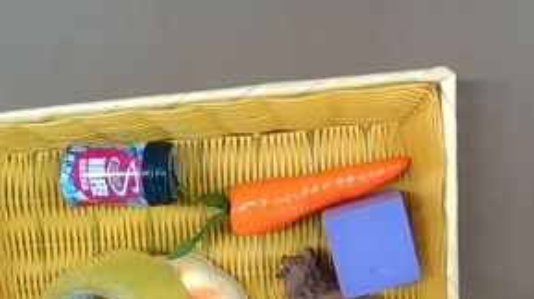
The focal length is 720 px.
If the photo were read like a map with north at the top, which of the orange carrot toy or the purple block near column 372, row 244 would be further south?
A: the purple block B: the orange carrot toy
A
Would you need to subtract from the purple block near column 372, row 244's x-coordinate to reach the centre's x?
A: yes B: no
A
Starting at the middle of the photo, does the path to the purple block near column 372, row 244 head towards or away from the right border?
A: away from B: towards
B
